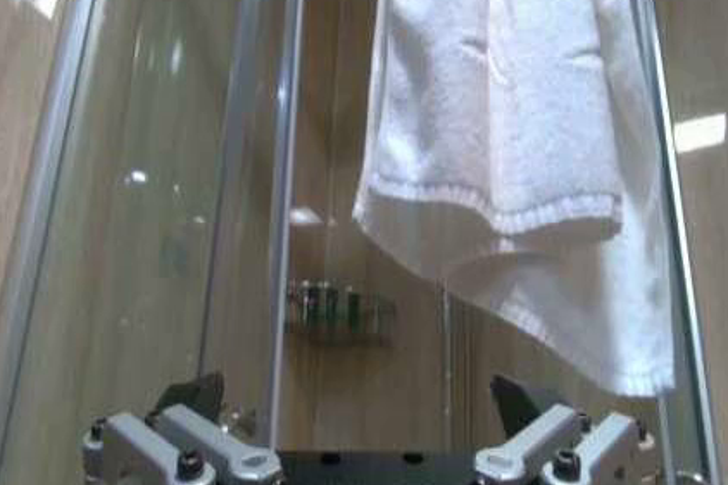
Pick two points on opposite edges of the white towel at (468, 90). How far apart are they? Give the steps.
True size ≈ 28.2 cm
Edges: (370, 94), (646, 83)
Apparent size = √((646 - 370)² + (94 - 83)²) = 276 px
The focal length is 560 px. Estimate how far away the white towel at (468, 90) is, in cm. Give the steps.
Distance from the camera = focal length · true size / apparent size = 560 · 28.2 / 276 = 57.2 cm
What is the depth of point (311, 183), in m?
1.561
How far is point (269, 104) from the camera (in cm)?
67.3
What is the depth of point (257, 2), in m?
0.715
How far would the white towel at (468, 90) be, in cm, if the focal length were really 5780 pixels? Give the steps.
Distance from the camera = focal length · true size / apparent size = 5780 · 28.2 / 276 = 590.6 cm
